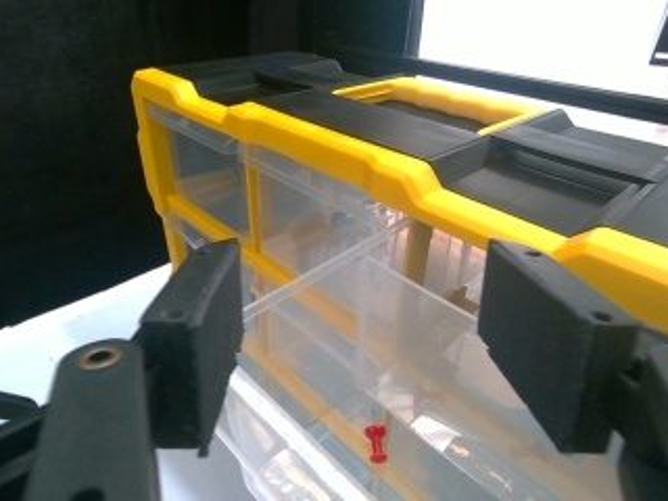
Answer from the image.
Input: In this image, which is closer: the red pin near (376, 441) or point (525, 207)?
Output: point (525, 207)
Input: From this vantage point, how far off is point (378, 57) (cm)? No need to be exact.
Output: 134
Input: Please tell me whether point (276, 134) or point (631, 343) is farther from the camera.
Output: point (276, 134)
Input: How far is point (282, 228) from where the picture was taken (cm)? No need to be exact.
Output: 27
